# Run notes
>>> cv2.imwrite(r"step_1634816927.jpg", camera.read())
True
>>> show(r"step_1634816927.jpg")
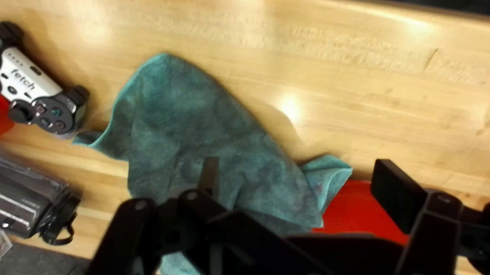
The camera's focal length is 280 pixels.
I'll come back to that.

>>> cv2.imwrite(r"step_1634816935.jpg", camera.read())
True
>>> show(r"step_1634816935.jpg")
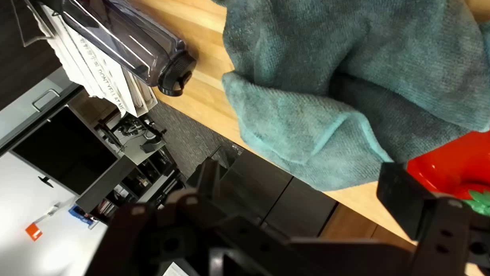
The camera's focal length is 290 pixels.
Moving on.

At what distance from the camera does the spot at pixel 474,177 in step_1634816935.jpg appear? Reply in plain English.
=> Somewhere near 31.4 centimeters.
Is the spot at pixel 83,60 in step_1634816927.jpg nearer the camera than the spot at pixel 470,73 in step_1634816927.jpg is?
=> no
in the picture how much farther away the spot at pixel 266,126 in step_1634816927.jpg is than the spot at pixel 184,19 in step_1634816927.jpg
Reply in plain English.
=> That's about 5.4 centimeters.
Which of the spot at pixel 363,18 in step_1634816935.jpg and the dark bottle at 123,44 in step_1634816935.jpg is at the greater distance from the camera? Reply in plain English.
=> The dark bottle at 123,44 in step_1634816935.jpg sits farther back.
